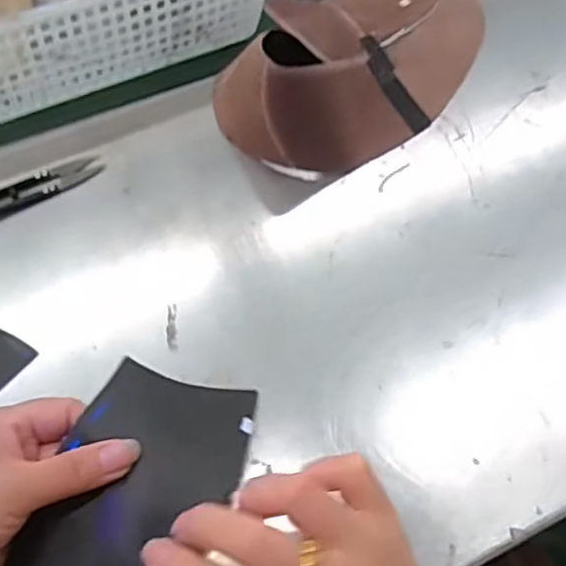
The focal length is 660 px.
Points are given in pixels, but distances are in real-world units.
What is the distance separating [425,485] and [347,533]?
12.0 centimetres

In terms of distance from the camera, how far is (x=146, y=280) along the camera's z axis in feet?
1.409

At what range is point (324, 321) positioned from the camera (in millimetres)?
420

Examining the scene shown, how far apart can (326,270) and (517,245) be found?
0.433 ft

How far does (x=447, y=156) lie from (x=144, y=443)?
30.9 centimetres

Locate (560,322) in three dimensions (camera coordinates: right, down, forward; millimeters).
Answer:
(175, 25, 422)

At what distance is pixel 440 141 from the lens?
0.502 metres

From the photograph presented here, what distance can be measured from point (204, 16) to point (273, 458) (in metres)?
0.365

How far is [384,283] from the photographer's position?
0.434 meters

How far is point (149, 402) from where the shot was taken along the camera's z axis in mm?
338

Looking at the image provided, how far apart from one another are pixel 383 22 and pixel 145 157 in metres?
0.222

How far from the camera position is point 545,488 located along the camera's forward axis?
14.58 inches

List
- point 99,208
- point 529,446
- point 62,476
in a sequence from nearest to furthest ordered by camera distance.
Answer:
point 62,476, point 529,446, point 99,208

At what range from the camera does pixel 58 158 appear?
1.590 ft

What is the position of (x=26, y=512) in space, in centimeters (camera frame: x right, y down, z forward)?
(-11.2, 10.0, 28.5)

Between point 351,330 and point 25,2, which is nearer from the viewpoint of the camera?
point 351,330

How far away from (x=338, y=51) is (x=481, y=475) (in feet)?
1.059

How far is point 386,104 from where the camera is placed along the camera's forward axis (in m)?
0.504

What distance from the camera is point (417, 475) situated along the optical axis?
37.4 centimetres

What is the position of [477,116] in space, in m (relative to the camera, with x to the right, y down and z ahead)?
(0.150, -0.129, 0.517)

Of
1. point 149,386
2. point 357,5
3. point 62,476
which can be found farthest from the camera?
point 357,5

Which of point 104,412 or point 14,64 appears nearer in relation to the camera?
point 104,412
